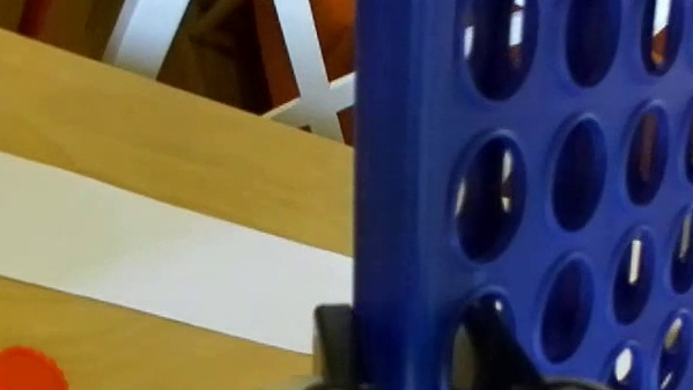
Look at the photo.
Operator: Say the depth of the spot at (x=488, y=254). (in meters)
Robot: 0.166
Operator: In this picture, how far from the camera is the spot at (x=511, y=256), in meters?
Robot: 0.169
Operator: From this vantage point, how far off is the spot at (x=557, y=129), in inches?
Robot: 6.8
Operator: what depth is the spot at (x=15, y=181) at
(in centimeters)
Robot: 36.9
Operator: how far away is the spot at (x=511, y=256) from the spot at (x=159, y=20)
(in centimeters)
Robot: 45.0
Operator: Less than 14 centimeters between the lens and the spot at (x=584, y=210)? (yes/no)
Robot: no
